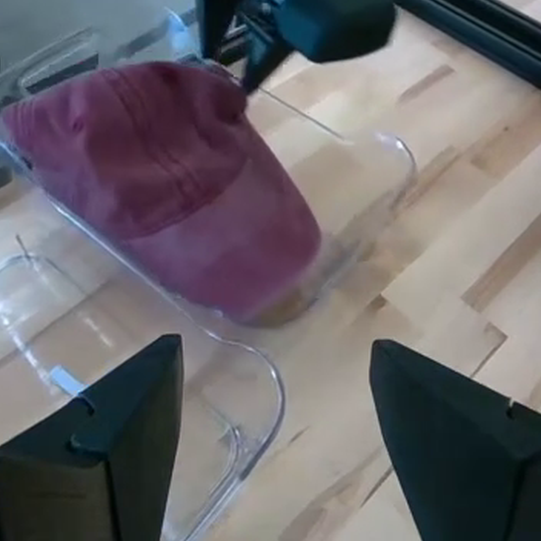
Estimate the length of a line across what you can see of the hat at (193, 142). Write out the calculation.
Physical span ≈ 13.1 cm
Edges: (112, 242), (239, 87)
Span in pixels = √((239 − 112)² + (242 − 87)²) = 200 px
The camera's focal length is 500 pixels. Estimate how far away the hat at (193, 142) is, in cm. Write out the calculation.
Depth = focal length × physical span / span in pixels = 500 × 13.1 / 200 = 32.8 cm
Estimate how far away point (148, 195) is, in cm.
30.6
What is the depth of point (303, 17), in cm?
25.9
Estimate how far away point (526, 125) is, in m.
0.487
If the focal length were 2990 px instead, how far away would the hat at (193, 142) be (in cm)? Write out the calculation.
Depth = focal length × physical span / span in pixels = 2990 × 13.1 / 200 = 195.8 cm
